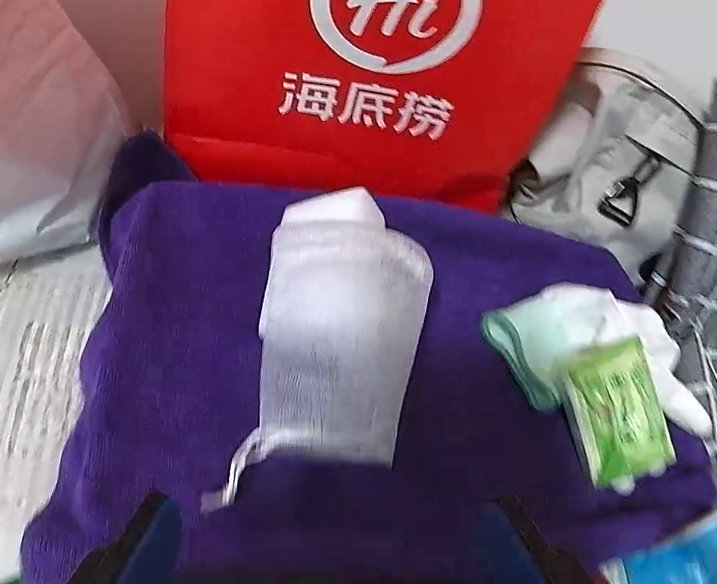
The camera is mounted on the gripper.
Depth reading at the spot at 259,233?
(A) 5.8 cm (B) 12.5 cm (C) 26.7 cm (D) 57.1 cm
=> (C)
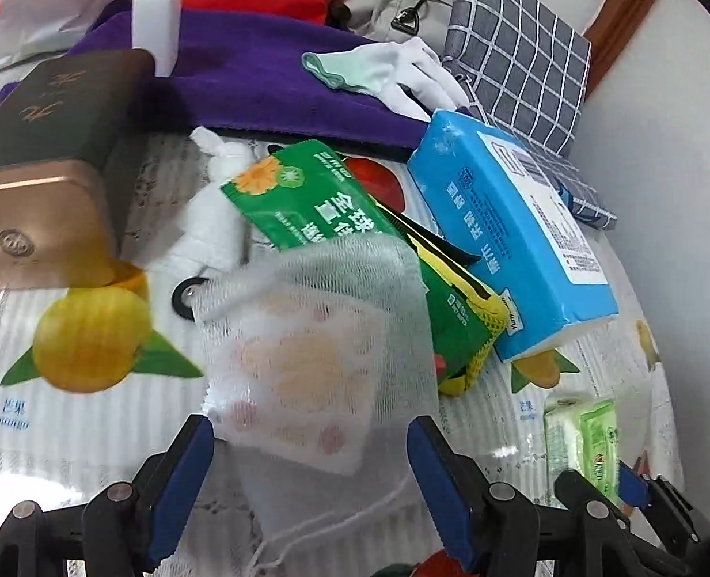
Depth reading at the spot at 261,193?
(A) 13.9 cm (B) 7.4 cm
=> (A)
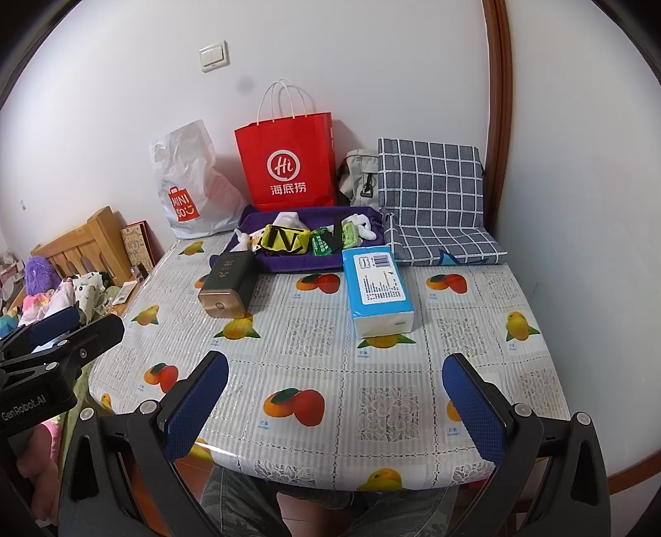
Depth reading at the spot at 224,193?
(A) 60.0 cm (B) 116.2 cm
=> (A)
